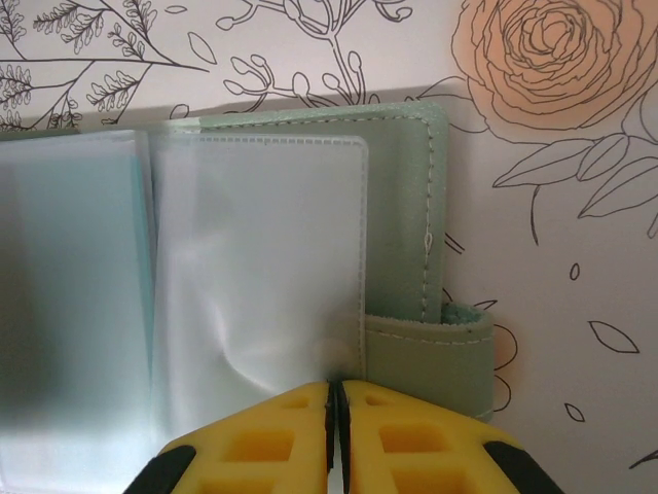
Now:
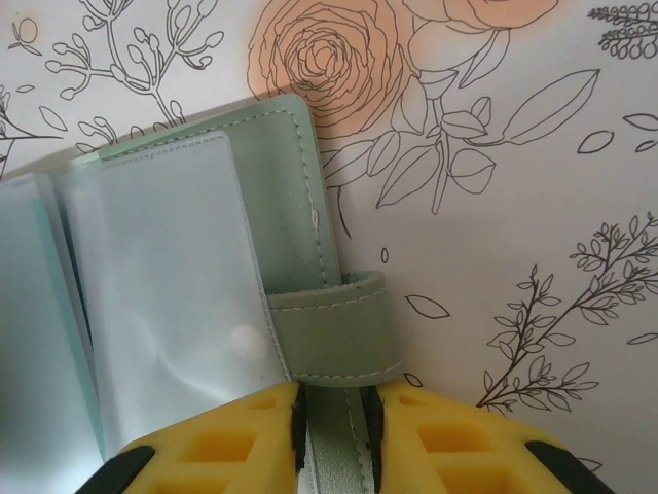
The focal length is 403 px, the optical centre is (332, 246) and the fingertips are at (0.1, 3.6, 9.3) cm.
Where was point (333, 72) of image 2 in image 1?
[563, 53]
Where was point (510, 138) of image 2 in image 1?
out of view
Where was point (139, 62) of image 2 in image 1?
[320, 1]
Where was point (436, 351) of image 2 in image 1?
[610, 388]
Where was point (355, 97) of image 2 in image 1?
[583, 86]
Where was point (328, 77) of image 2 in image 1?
[555, 58]
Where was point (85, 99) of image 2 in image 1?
[245, 32]
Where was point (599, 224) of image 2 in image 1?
out of view
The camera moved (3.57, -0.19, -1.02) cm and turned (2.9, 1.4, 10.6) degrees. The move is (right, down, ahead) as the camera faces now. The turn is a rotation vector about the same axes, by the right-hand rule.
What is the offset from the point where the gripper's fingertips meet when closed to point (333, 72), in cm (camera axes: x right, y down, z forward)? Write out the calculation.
In image 1: (563, 53)
Lens distortion: small
With the camera's turn undone = (563, 53) rotated by (-2.9, -1.4, -10.6) degrees = (509, 43)
Parallax in x = 509 - 333 = 176 px
Pixels from centre = 509 - 332 = 177 px
Depth = (focal length · move right - pixels from centre · move ahead) / parallax = (403 · 3.57 - 177 · (-1.02)) / 176 = (1438.71 - (-180.54)) / 176 = 1619.25 / 176 = 9.2 cm
Right of the camera = (x - centre x) · depth / focal length = (333 - 332) · 9.2 / 403 = 0.0 cm
Down from the camera = (y - centre y) · depth / focal length = (72 - 246) · 9.2 / 403 = -4.0 cm
Offset = (right, down, depth) - fingertips = (0.0, -4.0, 9.2) - (0.1, 3.6, 9.3) = (-0.1, -7.6, -0.1) cm
Between the fingers? no
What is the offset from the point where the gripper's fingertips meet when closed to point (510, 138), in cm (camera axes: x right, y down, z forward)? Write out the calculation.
In image 1: out of view, so can't triangulate
Depth by eye ≈ 8.3 cm
Right of the camera = (x - centre x) · depth / focal length = (510 - 332) · 8.3 / 403 = 3.7 cm
Down from the camera = (y - centre y) · depth / focal length = (138 - 246) · 8.3 / 403 = -2.2 cm
Offset = (right, down, depth) - fingertips = (3.7, -2.2, 8.3) - (0.1, 3.6, 9.3) = (3.6, -5.8, -1.0) cm
Between the fingers? no
